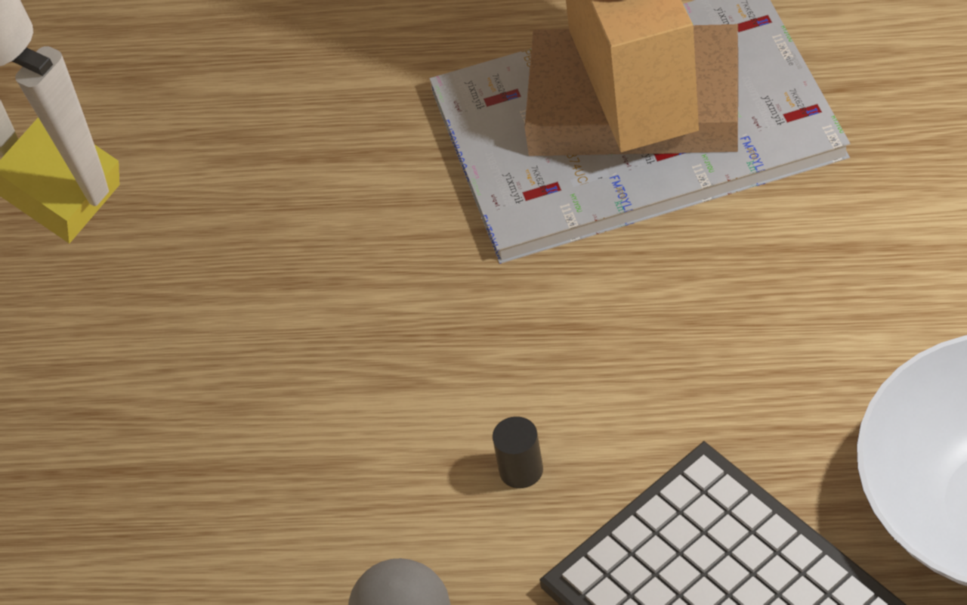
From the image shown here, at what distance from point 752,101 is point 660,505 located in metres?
0.317

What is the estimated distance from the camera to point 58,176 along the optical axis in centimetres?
116.2

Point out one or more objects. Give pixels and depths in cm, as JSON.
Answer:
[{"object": "block", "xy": [50, 183], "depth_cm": 116.0}]

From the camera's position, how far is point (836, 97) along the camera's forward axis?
1406 millimetres

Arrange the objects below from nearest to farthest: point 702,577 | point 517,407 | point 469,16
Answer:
point 702,577
point 517,407
point 469,16

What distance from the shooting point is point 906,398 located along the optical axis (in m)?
1.211

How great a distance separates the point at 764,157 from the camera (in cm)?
136.2

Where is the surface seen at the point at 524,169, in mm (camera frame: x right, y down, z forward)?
(27, -86, 1380)

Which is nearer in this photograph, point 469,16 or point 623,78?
point 623,78

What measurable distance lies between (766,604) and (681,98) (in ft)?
1.079

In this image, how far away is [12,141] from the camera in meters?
1.180

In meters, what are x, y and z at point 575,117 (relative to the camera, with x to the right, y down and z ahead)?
(0.059, -0.118, 1.362)

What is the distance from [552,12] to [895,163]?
272 mm

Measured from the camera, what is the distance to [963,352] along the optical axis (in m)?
1.216

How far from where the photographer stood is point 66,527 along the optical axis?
1266mm

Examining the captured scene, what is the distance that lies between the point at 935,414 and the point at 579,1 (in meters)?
0.341

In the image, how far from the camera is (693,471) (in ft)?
3.999

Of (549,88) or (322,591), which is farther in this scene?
(549,88)
